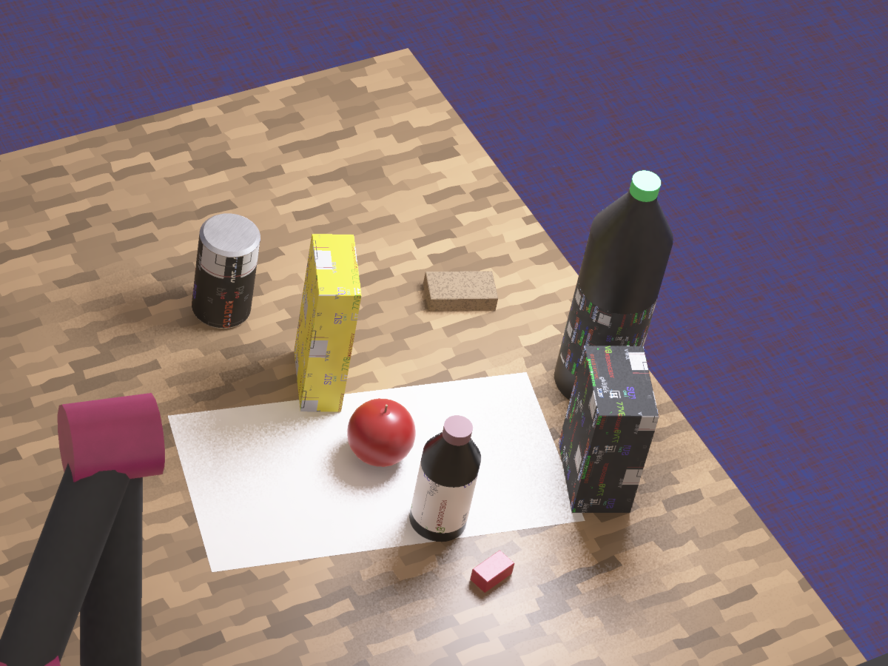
The vector from the bottle at (x=617, y=277) to the box at (x=607, y=429) has a length of 0.17 metres.
Weighing the surface at (x=40, y=606) against the box at (x=607, y=429) for camera distance, the nearer is the surface at (x=40, y=606).
Seen from the camera, the bottle at (x=617, y=277) lies at a depth of 2.94 metres.
